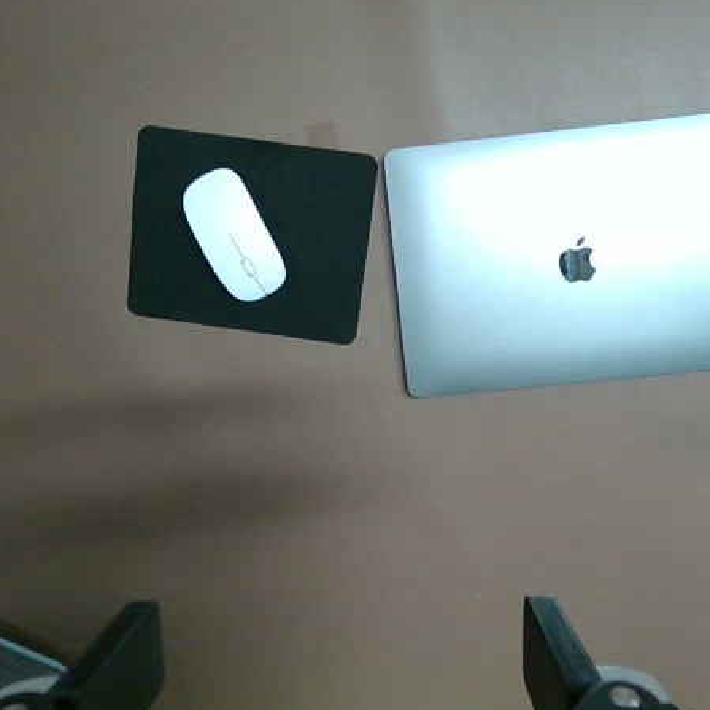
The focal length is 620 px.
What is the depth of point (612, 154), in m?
0.504
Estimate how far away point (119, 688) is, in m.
0.126
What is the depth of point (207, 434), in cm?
56.5
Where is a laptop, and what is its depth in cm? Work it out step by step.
Position in the image: (564, 254)
Opposite edges: (569, 131), (594, 379)
Apparent size = √((594 − 569)² + (379 − 131)²) = 249 px
Physical size ≈ 20.9 cm
Depth = focal length × physical size ÷ apparent size = 620 × 20.9 ÷ 249 = 52.0 cm
